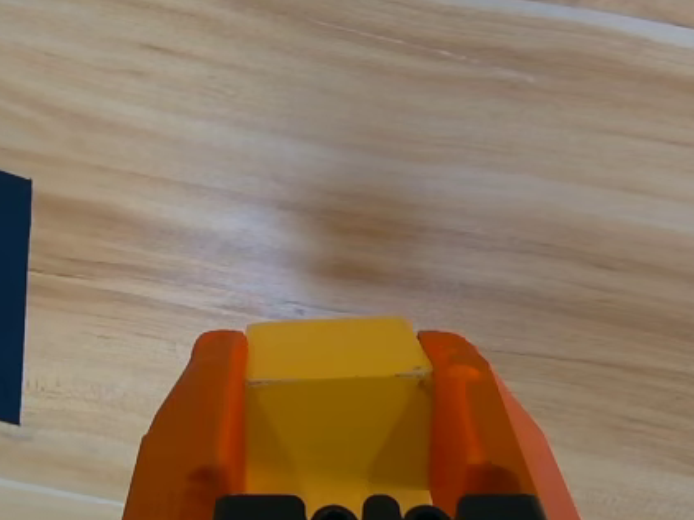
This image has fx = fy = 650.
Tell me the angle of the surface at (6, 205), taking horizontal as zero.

0 deg

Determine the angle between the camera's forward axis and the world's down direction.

13 deg

